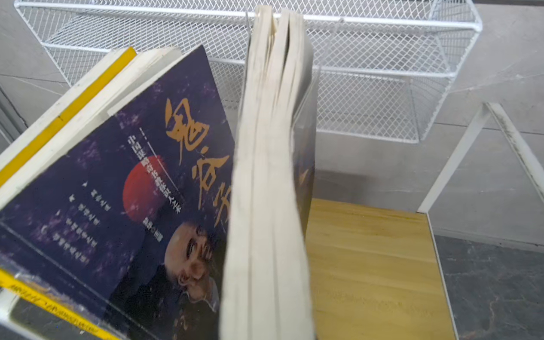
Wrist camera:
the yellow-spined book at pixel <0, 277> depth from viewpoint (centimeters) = 13.2
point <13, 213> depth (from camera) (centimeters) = 12.1
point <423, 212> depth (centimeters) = 35.6
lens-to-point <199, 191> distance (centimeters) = 22.7
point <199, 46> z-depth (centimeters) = 18.9
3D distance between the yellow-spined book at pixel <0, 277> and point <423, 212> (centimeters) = 37.6
